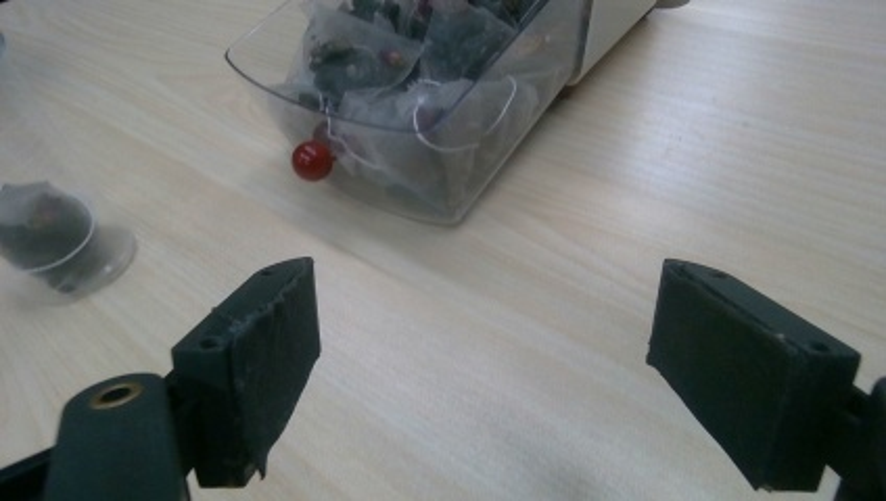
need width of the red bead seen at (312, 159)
1.6 cm.
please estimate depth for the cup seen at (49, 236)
18.3 cm.
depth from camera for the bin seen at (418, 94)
17.8 cm.
